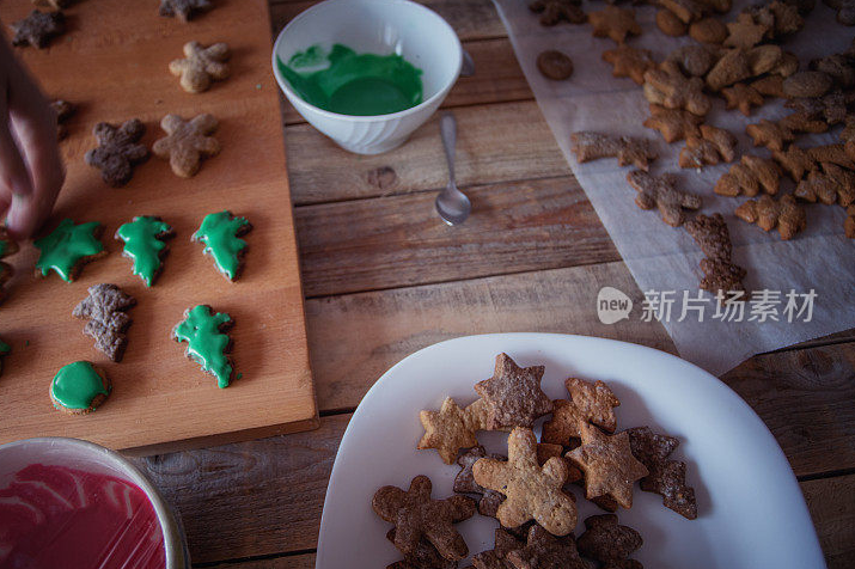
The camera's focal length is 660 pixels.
> the depth at the white ceramic bowl seen at 382,40?
A) 26.7 centimetres B) 53.1 centimetres
B)
> Depth of the metal spoon from the viewer?
A) 32.0 centimetres B) 20.9 centimetres C) 49.1 centimetres D) 13.6 centimetres
C)
> Distance between the white ceramic bowl seen at 382,40 and the point at 847,109 please
A) 164.9 centimetres B) 78.6 centimetres C) 346.1 centimetres D) 37.4 centimetres
D)
